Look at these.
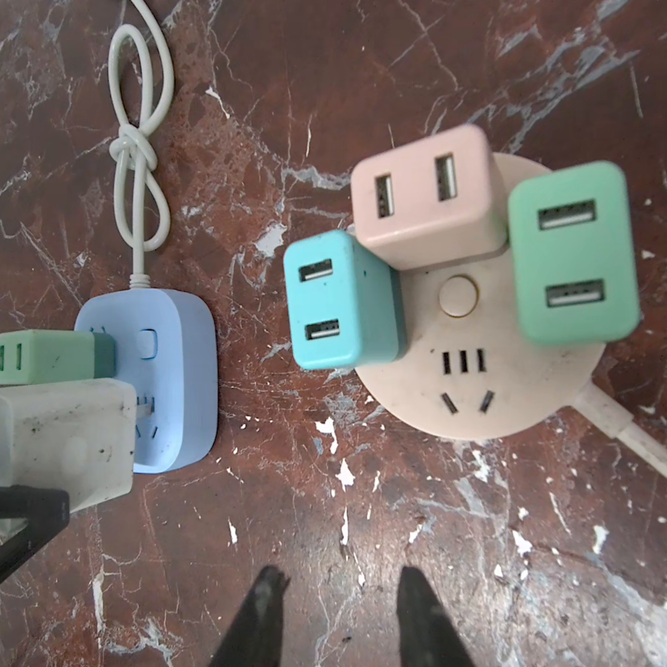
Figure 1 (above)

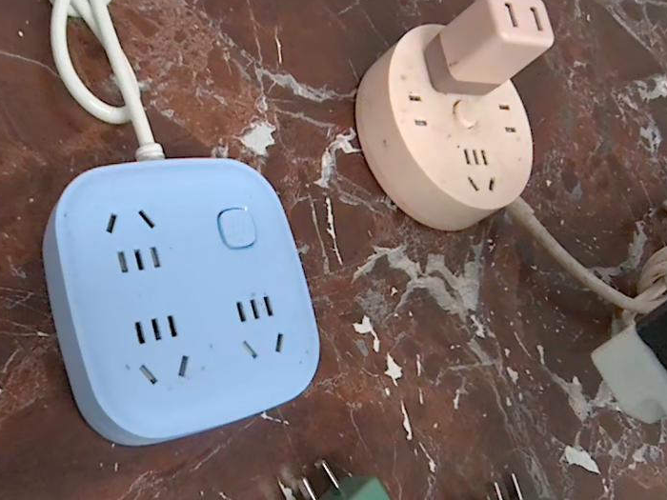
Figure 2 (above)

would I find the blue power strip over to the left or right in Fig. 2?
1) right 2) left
2
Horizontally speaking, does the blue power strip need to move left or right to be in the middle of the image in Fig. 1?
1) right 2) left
1
